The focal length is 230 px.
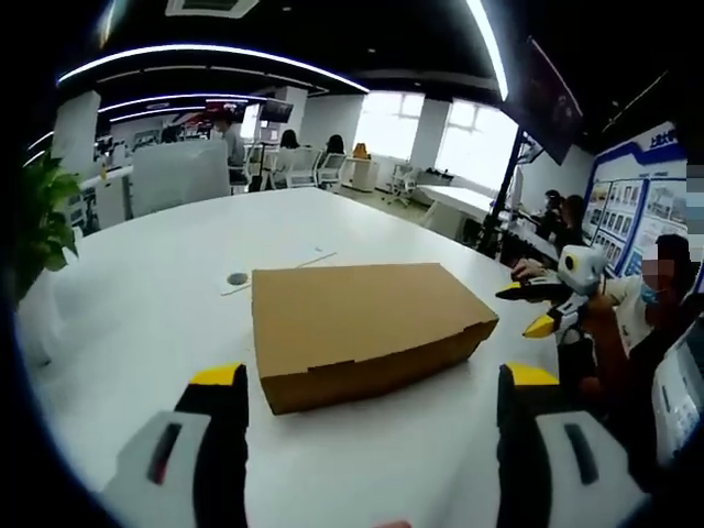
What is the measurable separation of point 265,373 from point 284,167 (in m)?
3.050

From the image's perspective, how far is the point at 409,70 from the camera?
3231mm

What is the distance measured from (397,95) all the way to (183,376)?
5921 mm

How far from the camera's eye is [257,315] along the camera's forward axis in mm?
207

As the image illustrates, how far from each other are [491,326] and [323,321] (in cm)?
22.5

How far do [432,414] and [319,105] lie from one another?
7234 millimetres

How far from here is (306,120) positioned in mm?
5750

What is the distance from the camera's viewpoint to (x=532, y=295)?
33.2 centimetres

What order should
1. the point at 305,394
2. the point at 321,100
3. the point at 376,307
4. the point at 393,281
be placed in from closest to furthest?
1. the point at 305,394
2. the point at 376,307
3. the point at 393,281
4. the point at 321,100

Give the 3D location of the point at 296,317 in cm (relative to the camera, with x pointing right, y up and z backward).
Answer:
(-7.1, -4.9, -21.7)

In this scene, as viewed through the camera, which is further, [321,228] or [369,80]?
[369,80]

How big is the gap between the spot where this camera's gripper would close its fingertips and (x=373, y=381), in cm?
12.4

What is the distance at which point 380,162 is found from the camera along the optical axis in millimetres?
4925

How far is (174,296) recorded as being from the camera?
29.3 centimetres

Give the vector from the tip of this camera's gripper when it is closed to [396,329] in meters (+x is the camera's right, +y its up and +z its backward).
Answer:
(0.032, -0.013, -0.108)

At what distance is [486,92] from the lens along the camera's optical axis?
10.136 feet

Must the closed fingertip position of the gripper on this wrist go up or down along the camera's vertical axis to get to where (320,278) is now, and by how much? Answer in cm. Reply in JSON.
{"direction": "up", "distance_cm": 3.7}

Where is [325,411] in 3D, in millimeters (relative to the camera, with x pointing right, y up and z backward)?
(-49, -161, -220)

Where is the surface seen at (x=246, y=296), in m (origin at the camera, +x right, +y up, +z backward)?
(-0.205, -0.048, -0.350)

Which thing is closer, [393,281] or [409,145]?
[393,281]

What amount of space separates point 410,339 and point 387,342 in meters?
0.026

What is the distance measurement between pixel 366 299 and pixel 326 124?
6.647m

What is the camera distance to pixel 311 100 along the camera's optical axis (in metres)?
5.459

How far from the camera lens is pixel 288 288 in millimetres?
254

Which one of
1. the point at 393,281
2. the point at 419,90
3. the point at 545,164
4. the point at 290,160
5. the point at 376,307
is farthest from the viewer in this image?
the point at 419,90

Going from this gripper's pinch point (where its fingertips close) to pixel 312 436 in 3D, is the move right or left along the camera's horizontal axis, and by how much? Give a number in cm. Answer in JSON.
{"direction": "left", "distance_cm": 5.6}

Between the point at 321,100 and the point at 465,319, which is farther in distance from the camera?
the point at 321,100
